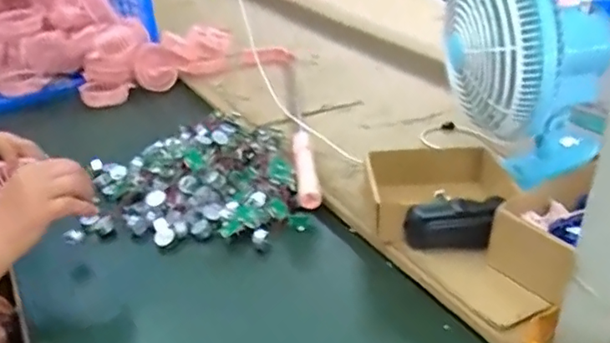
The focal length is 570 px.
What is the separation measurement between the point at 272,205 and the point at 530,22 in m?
0.37

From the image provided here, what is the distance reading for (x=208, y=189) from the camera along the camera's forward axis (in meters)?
0.72

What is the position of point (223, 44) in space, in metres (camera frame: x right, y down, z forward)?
(-0.169, -0.263, 1.183)

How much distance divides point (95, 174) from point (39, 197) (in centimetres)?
27.4

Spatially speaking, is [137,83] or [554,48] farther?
[137,83]

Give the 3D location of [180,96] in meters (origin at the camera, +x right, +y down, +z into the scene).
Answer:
(-0.266, -0.159, 1.215)

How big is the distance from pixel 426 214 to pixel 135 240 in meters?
0.36

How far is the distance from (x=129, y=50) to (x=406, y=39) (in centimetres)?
92.2

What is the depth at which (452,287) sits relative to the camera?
2.010ft

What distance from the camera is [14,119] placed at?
3.588 ft

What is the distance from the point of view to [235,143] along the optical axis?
0.80m

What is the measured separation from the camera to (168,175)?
0.75m

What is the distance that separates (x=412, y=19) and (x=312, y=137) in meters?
1.03

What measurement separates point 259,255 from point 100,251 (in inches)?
7.71

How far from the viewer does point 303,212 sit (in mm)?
713

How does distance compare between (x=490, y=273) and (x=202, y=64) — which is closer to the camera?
(x=490, y=273)

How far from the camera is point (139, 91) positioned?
1.17 m

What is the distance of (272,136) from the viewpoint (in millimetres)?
849

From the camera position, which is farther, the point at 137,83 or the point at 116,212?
the point at 137,83

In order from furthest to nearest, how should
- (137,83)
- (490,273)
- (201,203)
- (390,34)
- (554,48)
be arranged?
(390,34) → (137,83) → (201,203) → (490,273) → (554,48)

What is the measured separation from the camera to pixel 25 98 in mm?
1141

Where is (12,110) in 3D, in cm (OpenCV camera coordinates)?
(-58.0, -12.0, 112.9)

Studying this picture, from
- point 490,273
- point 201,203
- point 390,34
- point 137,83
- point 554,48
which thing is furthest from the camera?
point 390,34
